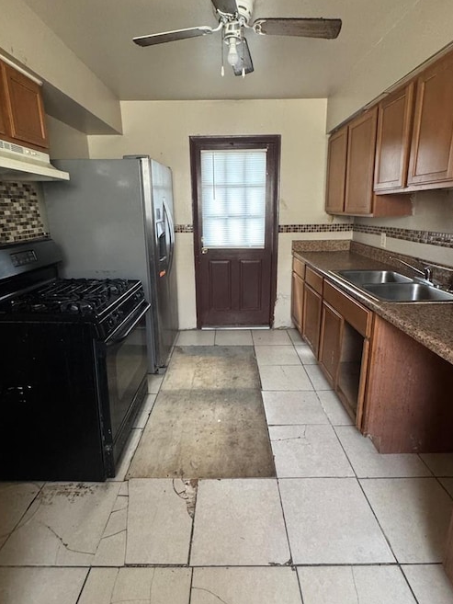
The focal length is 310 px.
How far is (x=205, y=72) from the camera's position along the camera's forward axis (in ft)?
7.92

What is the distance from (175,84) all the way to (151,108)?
1.85ft

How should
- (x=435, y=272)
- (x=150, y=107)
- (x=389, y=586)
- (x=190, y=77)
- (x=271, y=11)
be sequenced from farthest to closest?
1. (x=150, y=107)
2. (x=190, y=77)
3. (x=435, y=272)
4. (x=271, y=11)
5. (x=389, y=586)

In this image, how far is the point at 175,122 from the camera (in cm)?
314

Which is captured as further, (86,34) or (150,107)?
(150,107)

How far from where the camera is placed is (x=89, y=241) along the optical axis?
2.39 m

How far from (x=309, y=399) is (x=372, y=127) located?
2.08m

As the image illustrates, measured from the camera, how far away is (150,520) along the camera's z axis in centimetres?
150

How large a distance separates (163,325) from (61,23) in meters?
2.18

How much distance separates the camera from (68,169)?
7.41 feet

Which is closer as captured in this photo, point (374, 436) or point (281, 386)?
point (374, 436)

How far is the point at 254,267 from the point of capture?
140 inches

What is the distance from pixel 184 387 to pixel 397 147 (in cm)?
229

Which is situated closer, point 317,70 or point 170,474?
point 170,474

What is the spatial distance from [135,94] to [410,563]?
380 centimetres

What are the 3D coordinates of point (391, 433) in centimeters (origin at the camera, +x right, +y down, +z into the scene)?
(95, 74, 183)

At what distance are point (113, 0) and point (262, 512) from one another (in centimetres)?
271

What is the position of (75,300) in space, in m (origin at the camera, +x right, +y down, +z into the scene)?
(-0.85, -0.02, 1.75)

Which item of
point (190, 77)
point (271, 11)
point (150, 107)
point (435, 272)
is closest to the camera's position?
point (271, 11)

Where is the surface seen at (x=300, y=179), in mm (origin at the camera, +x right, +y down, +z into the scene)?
(806, -1334, 3313)

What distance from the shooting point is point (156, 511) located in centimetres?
154

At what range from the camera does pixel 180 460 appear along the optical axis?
1.83m

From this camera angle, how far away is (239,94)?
293cm
